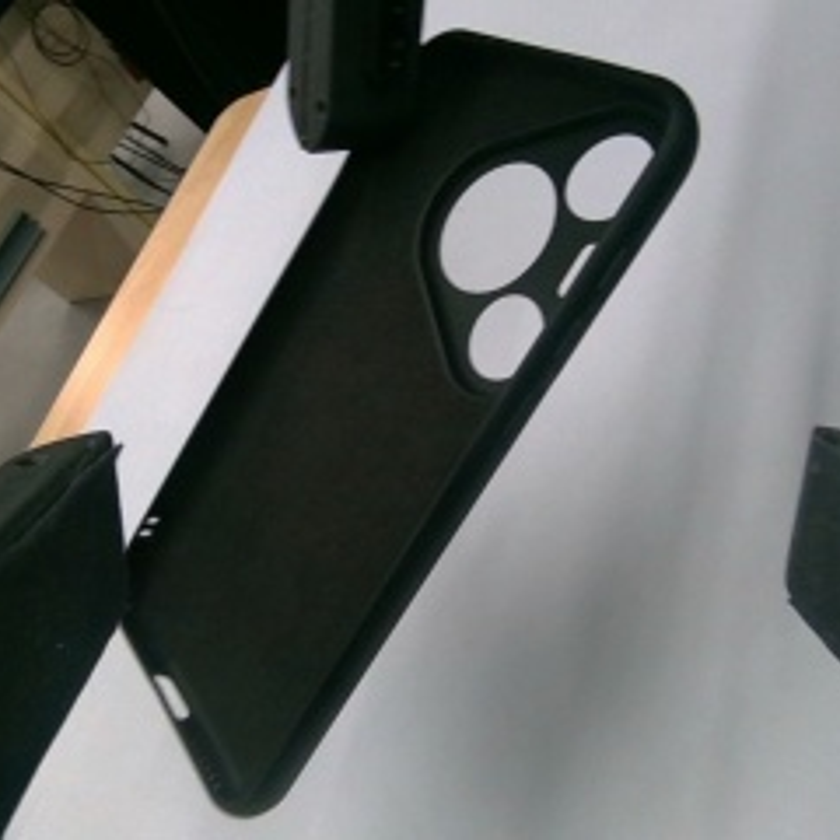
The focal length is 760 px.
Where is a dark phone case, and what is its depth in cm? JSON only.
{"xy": [355, 428], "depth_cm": 16.4}
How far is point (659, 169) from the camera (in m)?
0.130
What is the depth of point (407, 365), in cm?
16.0
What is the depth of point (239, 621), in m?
0.167
